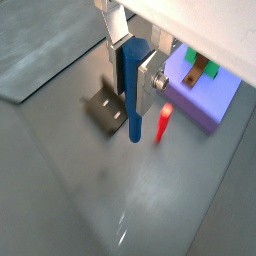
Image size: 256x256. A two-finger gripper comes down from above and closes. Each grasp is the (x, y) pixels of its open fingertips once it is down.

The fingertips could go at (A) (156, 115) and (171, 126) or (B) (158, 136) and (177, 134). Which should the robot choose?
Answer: A

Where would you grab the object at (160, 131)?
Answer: [[155, 116], [172, 124]]

